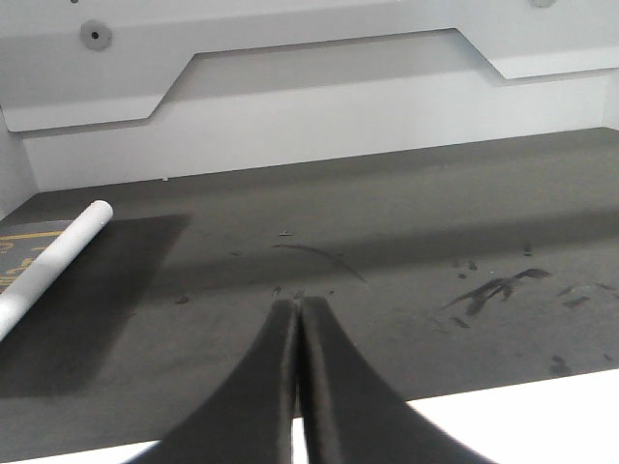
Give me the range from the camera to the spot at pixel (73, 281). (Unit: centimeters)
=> 59.1
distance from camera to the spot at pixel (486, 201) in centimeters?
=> 71.3
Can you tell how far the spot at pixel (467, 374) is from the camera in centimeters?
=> 37.6
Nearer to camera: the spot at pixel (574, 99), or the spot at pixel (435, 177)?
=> spot at pixel (435, 177)
